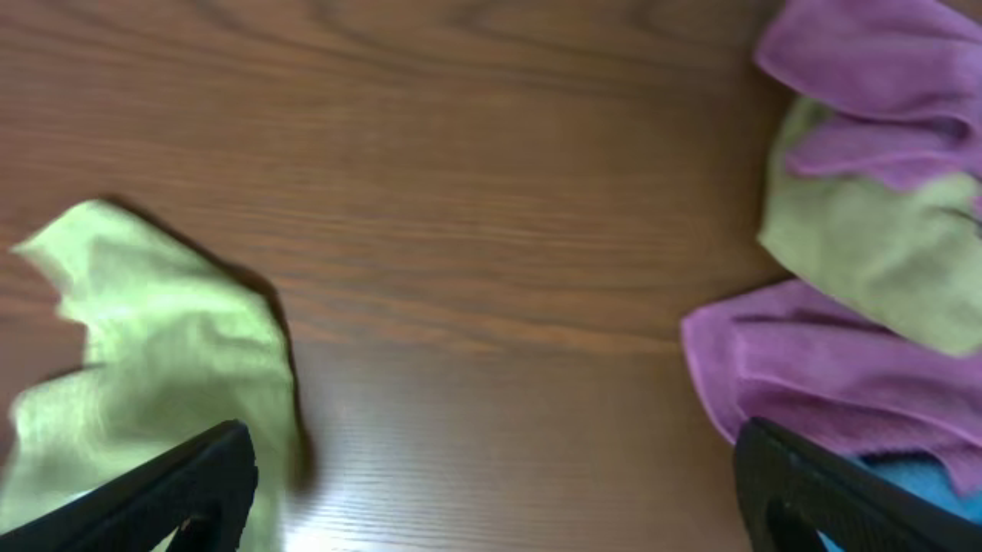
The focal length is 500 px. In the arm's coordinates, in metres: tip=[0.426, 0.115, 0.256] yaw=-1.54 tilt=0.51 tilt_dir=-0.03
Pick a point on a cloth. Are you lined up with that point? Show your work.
Cloth: at (186, 370)
Where the gripper would land: (476, 353)
Error right in the image ~ -0.206 m
Error up in the image ~ -0.013 m
Image right, in the arm's axes = (cos(yaw), sin(yaw)) = (cos(-1.54), sin(-1.54)) = (0.031, -1.000)
Image up, in the arm's axes = (-sin(yaw), cos(yaw)) = (1.000, 0.031)
Move = error right * image right + error up * image up = -0.206 * (0.031, -1.000) + (-0.013) * (1.000, 0.031) = (-0.019, 0.206) m
Target = tip + move = (0.426, 0.115) + (-0.019, 0.206) = (0.407, 0.321) m
Distance to move = sqrt((-0.019)**2 + 0.206**2) = 0.207 m
Lined up (within 0.02 m)? 0.207 >= 0.02, so no
